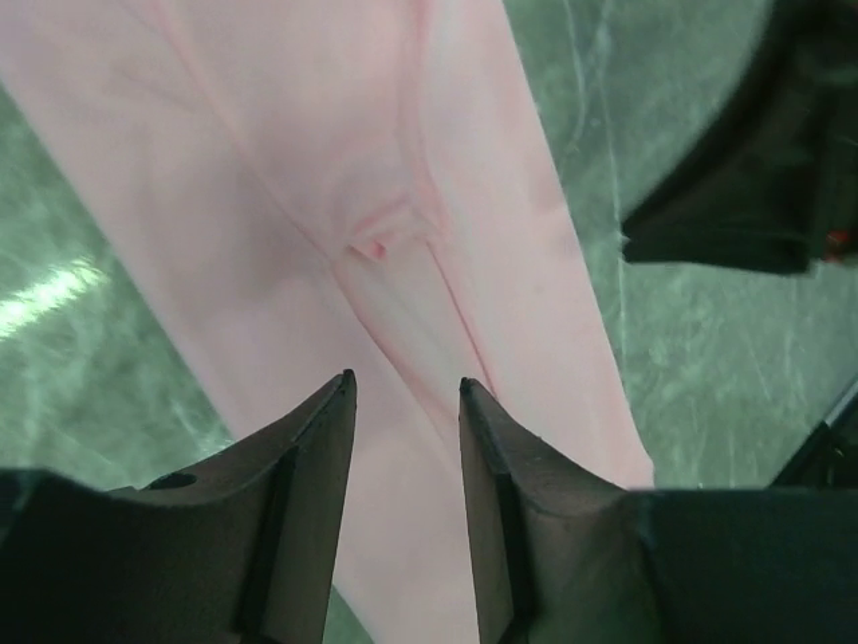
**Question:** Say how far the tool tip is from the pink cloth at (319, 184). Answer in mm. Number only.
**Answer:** 153

